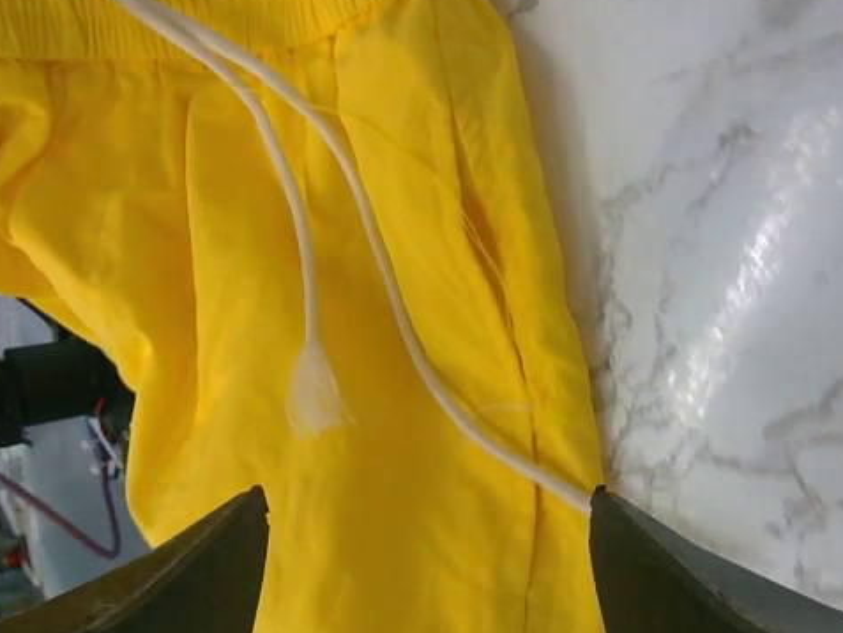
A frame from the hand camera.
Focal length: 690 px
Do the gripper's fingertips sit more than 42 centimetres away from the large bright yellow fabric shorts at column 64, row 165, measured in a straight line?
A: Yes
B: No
B
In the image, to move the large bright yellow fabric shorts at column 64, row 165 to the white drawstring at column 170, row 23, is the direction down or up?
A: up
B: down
A
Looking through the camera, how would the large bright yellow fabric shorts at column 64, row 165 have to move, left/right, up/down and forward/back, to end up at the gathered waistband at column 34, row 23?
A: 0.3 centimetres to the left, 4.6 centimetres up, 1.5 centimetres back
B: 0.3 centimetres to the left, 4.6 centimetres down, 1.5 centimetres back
A
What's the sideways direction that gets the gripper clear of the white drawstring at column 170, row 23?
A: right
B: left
A
